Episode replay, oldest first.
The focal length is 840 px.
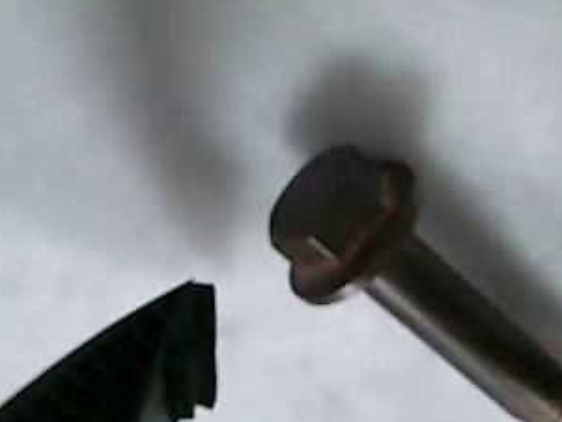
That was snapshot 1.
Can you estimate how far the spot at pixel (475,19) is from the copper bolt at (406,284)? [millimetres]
35 mm
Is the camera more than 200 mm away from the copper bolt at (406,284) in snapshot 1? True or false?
false
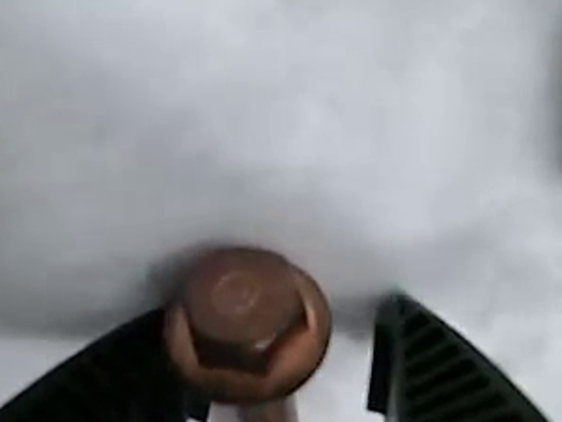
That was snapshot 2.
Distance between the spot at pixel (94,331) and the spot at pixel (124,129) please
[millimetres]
39 mm
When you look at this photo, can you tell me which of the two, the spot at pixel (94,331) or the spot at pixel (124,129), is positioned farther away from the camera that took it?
the spot at pixel (94,331)
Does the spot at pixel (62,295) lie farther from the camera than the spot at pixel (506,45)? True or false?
true
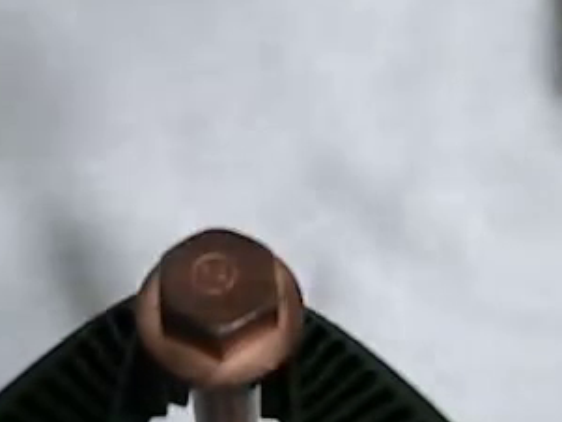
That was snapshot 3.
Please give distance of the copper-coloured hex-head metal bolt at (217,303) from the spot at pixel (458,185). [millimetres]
68 mm
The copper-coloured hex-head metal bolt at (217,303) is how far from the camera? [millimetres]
109 mm
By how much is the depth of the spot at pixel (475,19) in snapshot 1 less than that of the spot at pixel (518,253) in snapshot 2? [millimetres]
28 mm
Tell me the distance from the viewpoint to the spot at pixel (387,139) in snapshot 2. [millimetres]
103 mm
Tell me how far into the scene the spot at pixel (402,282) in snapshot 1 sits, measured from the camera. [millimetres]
110 mm
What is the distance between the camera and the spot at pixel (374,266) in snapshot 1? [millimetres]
108 mm
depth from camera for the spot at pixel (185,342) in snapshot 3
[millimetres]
110 mm
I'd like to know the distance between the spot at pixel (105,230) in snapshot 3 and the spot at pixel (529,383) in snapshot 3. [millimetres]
103 mm
